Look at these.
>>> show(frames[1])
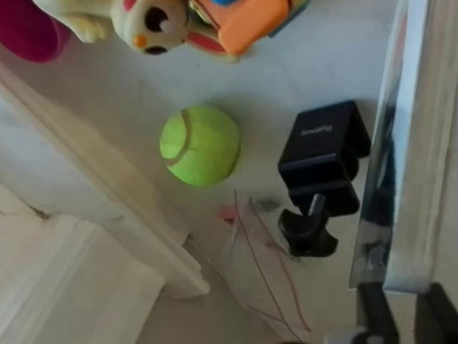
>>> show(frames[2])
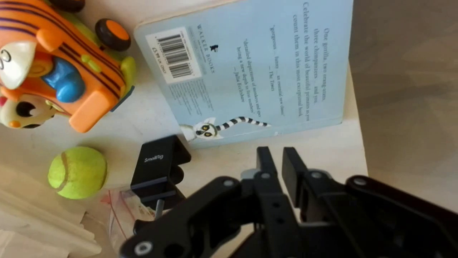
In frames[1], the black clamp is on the right.
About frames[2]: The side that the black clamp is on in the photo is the left.
